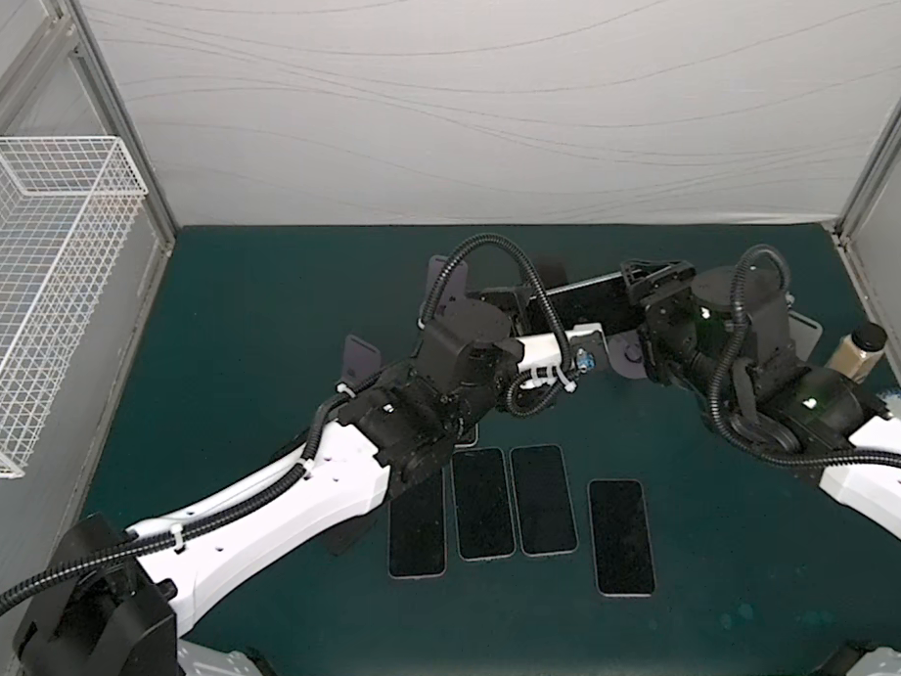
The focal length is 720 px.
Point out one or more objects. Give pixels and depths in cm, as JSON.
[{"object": "far right landscape phone", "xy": [544, 503], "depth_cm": 91.7}, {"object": "front phone black landscape", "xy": [482, 494], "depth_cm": 93.0}, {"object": "right tilted black phone", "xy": [623, 557], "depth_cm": 87.4}]
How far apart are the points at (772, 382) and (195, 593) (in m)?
0.445
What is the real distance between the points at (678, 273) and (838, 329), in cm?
44.8
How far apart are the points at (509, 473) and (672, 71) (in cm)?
61.6
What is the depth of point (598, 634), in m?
0.841
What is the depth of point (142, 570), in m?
0.436
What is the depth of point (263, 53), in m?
1.021
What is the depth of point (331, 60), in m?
1.020
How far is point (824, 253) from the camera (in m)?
1.239
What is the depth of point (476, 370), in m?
0.589
